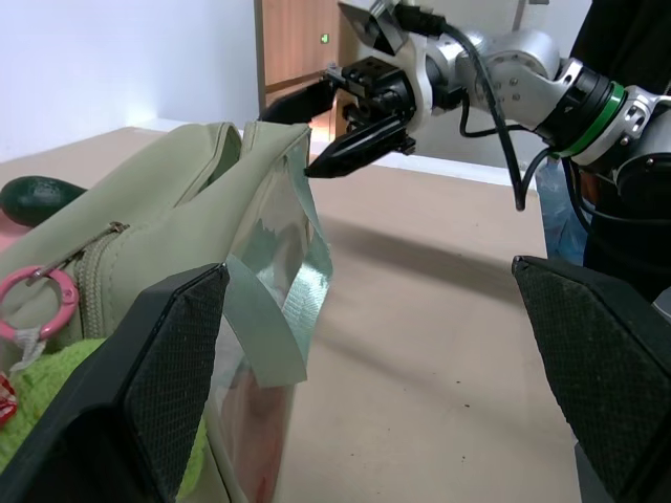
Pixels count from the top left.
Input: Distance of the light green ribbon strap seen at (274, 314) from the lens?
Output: 156 millimeters
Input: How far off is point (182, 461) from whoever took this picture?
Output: 71 millimeters
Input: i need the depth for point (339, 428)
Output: 250 millimeters
